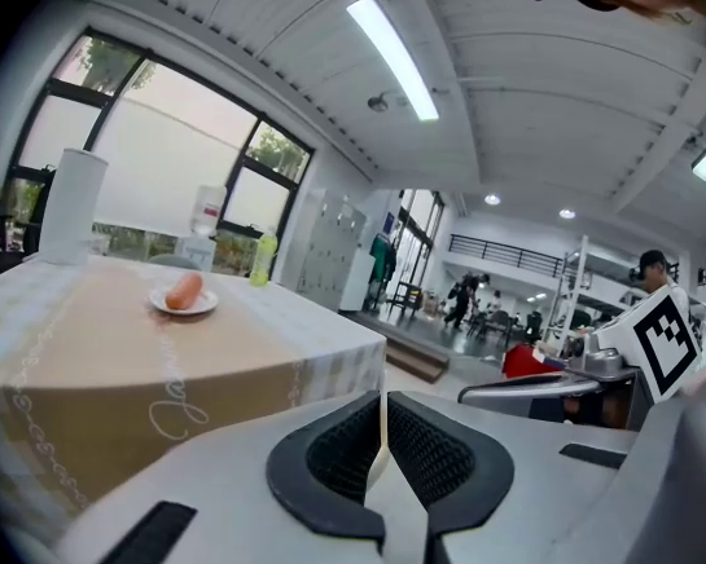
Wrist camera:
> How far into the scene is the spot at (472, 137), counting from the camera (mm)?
1600 mm
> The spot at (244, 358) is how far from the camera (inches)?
9 in
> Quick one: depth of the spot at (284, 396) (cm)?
25 cm
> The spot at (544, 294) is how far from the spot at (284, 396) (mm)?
4681 mm
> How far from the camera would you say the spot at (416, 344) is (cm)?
251 cm
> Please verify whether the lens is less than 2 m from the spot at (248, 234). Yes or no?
no
